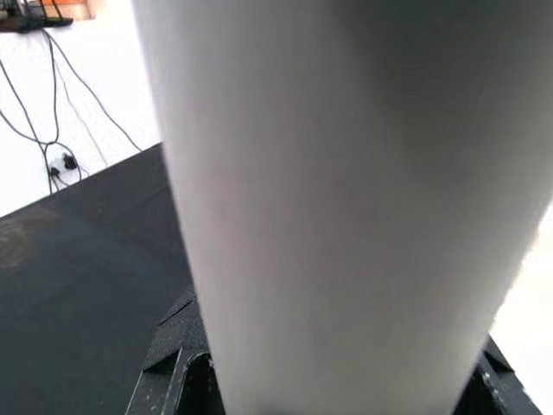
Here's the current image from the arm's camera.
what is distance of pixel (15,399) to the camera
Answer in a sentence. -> The depth is 270 mm.
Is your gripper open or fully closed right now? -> Your gripper is open, with its black jaws apart on either side of a smooth grey object.
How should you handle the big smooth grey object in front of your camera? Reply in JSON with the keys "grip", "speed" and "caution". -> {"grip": "gentle and even on both sides", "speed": "slow", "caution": "it blocks much of the camera's view, so check for obstacles before moving"}
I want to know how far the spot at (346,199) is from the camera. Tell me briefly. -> Roughly 44 mm.
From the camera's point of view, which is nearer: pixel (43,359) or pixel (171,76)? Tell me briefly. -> Looks like pixel (171,76).
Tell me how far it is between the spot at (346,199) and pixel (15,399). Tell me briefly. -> Roughly 345 mm.
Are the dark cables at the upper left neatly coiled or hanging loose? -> The cables are hanging loose in front of a white background.
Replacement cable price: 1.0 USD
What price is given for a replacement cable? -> A replacement cable is priced at 1.0 USD.
